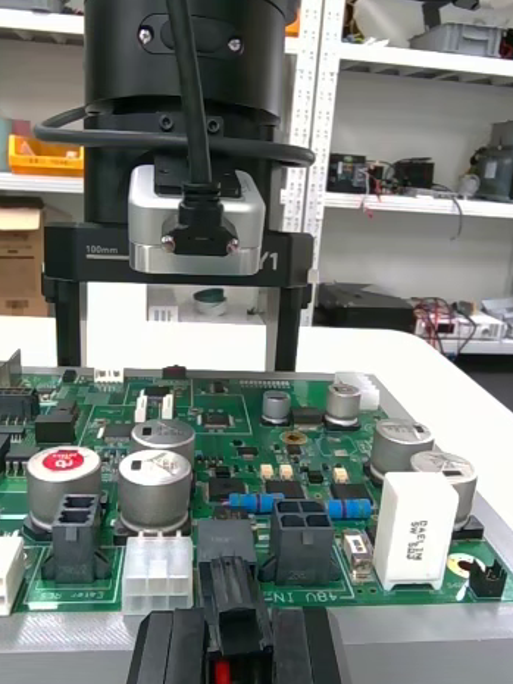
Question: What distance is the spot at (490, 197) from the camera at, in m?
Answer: 2.871 metres

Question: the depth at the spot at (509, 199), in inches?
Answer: 109.9 inches

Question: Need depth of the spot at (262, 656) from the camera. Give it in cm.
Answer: 9.6 centimetres

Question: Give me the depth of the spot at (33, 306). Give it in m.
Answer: 2.509 metres

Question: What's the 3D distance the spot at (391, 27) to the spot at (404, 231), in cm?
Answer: 93.8 centimetres

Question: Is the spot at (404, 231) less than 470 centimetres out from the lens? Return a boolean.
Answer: true

